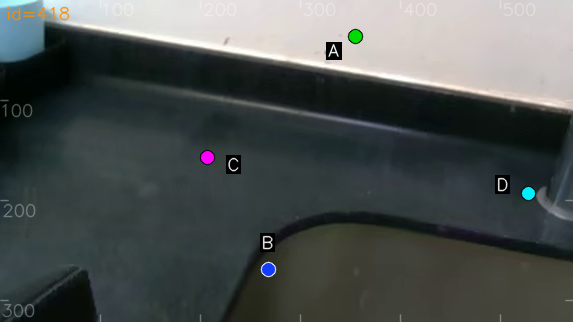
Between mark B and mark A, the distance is 9.3 inches.
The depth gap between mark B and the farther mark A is 5.0 inches.
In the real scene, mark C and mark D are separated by 10.3 inches, point to point.
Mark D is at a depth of 16.1 inches.
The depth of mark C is 17.2 inches.
